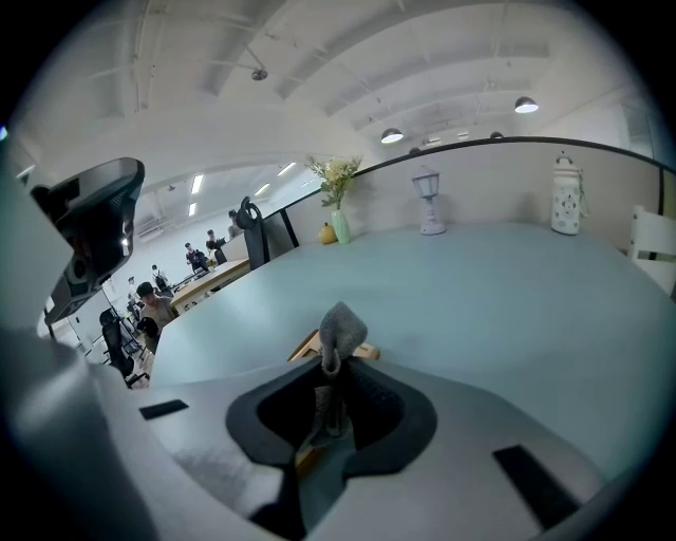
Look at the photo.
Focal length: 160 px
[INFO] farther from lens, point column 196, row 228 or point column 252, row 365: point column 196, row 228
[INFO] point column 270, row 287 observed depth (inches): 15.6
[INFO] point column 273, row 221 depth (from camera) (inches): 38.5
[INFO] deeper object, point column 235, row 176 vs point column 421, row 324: point column 235, row 176
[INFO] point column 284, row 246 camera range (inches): 40.5
